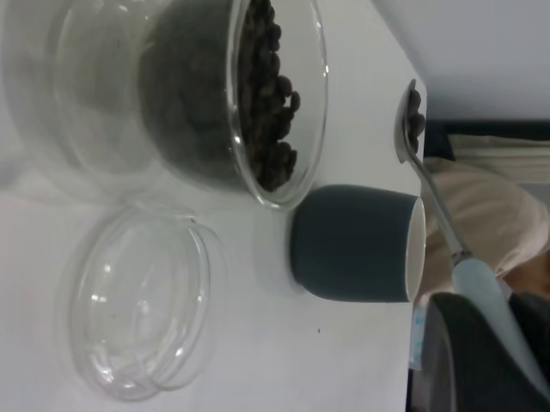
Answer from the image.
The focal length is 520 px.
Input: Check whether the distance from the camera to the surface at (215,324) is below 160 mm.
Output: No.
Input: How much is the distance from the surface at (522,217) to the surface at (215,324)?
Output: 879 mm.
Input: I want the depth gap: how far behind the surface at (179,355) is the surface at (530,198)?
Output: 775 mm.
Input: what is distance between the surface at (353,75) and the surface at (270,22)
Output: 366 mm.
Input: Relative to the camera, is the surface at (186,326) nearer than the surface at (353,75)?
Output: Yes.
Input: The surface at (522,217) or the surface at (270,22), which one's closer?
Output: The surface at (270,22).
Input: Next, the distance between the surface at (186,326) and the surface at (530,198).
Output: 949 mm.
